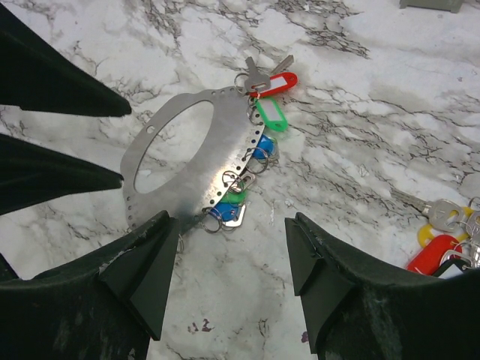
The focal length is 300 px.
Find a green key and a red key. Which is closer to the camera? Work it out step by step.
Green key: pixel (268, 109), depth ≈ 27.8 cm
Red key: pixel (425, 262), depth ≈ 21.6 cm
Comparison: 21.6 < 27.8
Answer: red key
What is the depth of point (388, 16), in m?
0.29
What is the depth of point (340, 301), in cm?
7.2
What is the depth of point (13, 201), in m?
0.14
